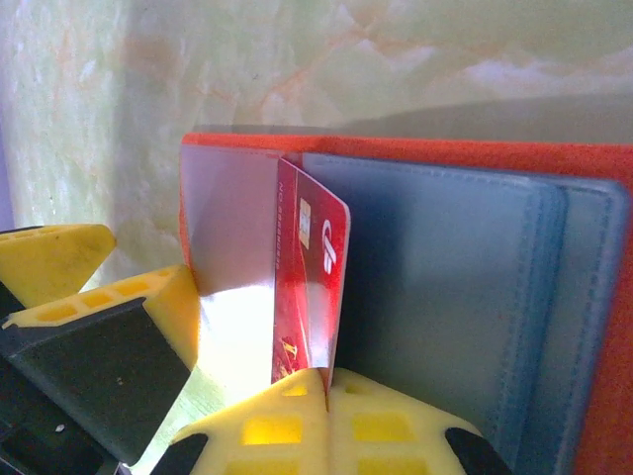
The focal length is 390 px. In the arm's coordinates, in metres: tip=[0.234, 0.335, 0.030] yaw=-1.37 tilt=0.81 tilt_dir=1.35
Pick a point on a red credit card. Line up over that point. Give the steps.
Red credit card: pixel (312, 287)
Where the gripper would land: (351, 374)
Gap right in the picture: about -0.009 m
Gap up in the picture: about 0.023 m
Picture right, in the arm's axes = (cos(yaw), sin(yaw)) = (cos(-1.37), sin(-1.37)) = (0.199, -0.980)
Picture up, in the arm's axes = (-sin(yaw), cos(yaw)) = (0.980, 0.199)
Move = gap right * picture right + gap up * picture up = -0.009 * (0.199, -0.980) + 0.023 * (0.980, 0.199) = (0.021, 0.013) m
Target = tip + move = (0.234, 0.335) + (0.021, 0.013) = (0.255, 0.348) m
Length of the move = sqrt(0.021^2 + 0.013^2) = 0.025 m
Lined up before the move (within 0.02 m)? 0.025 >= 0.02, so no
